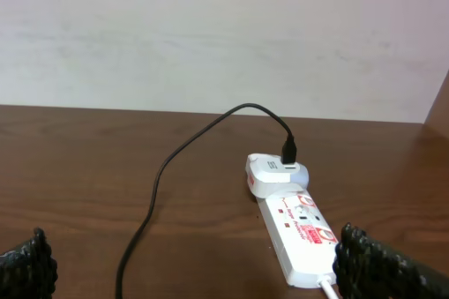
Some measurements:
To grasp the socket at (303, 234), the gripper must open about 6.1 centimetres.
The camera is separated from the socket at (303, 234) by 28.8 centimetres.
